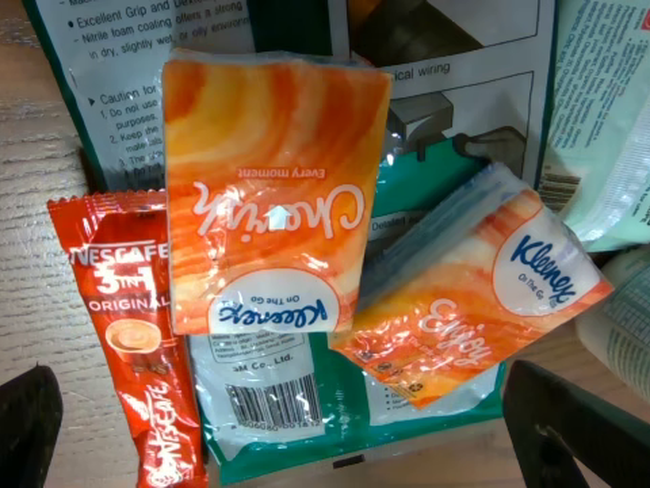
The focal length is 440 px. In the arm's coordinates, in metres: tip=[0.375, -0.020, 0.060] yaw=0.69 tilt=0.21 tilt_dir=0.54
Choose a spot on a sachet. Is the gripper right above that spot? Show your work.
Sachet: at (137, 354)
Spot straight below the gripper: (253, 322)
Error right in the picture ~ -0.036 m
Error up in the picture ~ -0.028 m
Picture right, in the arm's axes = (cos(yaw), sin(yaw)) = (cos(0.69), sin(0.69)) = (0.771, 0.637)
Picture up, in the arm's axes = (-sin(yaw), cos(yaw)) = (-0.637, 0.771)
Move = error right * picture right + error up * picture up = -0.036 * (0.771, 0.637) + (-0.028) * (-0.637, 0.771) = (-0.010, -0.045) m
Target = tip + move = (0.375, -0.020) + (-0.010, -0.045) = (0.365, -0.065) m
Distance to move = sqrt((-0.010)**2 + (-0.045)**2) = 0.046 m
Lined up (within 0.02 m)? 0.046 >= 0.02, so no
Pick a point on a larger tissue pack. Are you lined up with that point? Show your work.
Larger tissue pack: at (259, 191)
Spot straight below the gripper: (253, 322)
Error right in the picture ~ 0.001 m
Error up in the picture ~ 0.038 m
Picture right, in the arm's axes = (cos(yaw), sin(yaw)) = (cos(0.69), sin(0.69)) = (0.771, 0.637)
Picture up, in the arm's axes = (-sin(yaw), cos(yaw)) = (-0.637, 0.771)
Move = error right * picture right + error up * picture up = 0.001 * (0.771, 0.637) + 0.038 * (-0.637, 0.771) = (-0.023, 0.030) m
Target = tip + move = (0.375, -0.020) + (-0.023, 0.030) = (0.352, 0.010) m
Distance to move = sqrt((-0.023)**2 + 0.030**2) = 0.038 m
Lined up (within 0.02 m)? 0.038 >= 0.02, so no
